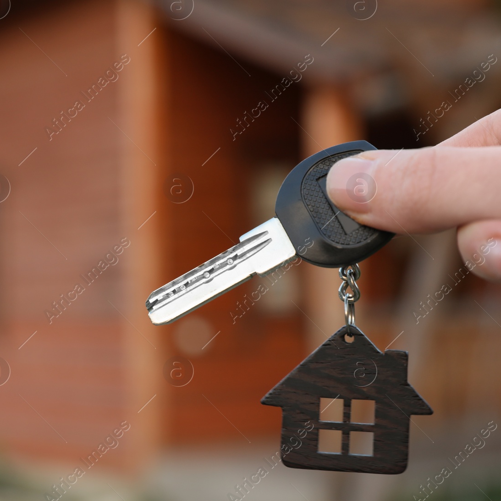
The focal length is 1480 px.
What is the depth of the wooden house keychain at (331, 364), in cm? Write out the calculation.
Edge pixels: (213, 257), (402, 473)
Actual size ≈ 7.9 cm
Size in the image = √((402 − 213)² + (473 − 257)²) = 287 px
Distance from the camera = focal length × actual size / size in the image = 1480 × 7.9 / 287 = 40.7 cm
